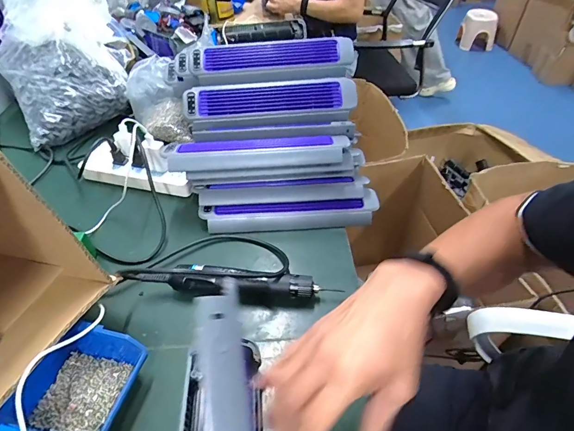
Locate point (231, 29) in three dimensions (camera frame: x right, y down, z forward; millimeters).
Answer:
(-183, -614, 1179)

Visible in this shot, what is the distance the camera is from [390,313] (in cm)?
29.4

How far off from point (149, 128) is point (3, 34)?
378mm

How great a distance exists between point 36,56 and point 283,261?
27.86 inches

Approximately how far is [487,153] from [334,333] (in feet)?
5.759

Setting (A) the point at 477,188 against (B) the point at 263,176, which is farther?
(A) the point at 477,188

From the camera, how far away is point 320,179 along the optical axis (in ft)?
1.946

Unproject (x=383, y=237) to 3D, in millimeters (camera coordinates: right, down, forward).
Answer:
(363, 84, 1333)

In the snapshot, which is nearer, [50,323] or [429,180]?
[50,323]

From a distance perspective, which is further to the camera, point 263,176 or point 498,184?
point 498,184

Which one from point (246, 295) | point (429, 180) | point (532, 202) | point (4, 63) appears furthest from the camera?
point (429, 180)

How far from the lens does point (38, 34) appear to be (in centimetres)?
78.2

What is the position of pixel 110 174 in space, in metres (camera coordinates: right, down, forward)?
(-0.340, -0.080, 0.686)

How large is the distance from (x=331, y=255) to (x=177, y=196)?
0.307m

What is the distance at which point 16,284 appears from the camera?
1.619 feet

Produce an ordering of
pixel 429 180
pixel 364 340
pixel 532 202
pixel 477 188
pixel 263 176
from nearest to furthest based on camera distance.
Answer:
pixel 364 340 < pixel 532 202 < pixel 263 176 < pixel 477 188 < pixel 429 180

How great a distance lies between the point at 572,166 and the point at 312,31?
3.442 feet

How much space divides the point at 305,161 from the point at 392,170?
2.132ft

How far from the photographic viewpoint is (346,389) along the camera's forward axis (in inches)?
10.09

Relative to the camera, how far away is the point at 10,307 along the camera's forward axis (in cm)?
46.3

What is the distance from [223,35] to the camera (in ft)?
3.687

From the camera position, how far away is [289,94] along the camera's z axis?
0.627m

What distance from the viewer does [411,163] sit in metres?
1.137
